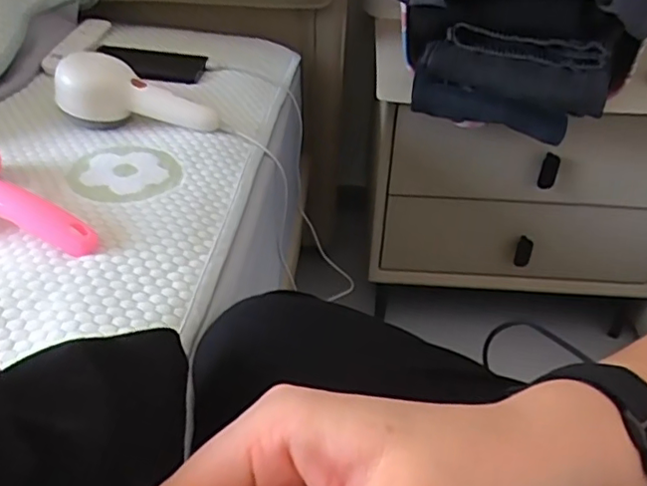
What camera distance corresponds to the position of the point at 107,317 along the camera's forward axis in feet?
1.39

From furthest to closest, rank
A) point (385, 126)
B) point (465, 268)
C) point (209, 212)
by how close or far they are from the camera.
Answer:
point (465, 268) > point (385, 126) > point (209, 212)

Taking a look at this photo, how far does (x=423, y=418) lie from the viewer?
17.8 cm

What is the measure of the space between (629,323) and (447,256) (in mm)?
339

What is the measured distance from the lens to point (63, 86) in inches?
24.31

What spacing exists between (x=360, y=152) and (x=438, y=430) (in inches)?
43.61

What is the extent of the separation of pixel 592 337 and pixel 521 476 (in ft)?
3.22

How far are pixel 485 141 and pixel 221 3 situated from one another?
443 millimetres

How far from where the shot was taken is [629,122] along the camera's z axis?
782 millimetres

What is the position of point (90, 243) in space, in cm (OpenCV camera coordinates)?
(-18.7, 0.0, 47.8)

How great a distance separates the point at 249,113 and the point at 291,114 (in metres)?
0.10

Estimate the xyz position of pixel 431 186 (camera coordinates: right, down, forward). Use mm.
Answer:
(161, -84, 891)

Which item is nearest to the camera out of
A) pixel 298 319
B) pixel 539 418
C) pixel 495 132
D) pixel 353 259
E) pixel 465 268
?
pixel 539 418

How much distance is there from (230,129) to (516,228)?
1.632ft

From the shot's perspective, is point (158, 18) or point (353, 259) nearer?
point (158, 18)

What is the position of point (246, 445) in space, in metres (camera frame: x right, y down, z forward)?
(-0.022, 0.058, 0.171)

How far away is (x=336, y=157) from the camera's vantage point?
1.26m

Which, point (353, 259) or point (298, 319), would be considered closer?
point (298, 319)

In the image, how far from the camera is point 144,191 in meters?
0.55

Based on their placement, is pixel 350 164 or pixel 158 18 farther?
pixel 350 164

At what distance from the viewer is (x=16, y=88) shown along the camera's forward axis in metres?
0.73

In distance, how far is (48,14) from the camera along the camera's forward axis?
819mm

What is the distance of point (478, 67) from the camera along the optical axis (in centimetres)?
71.5
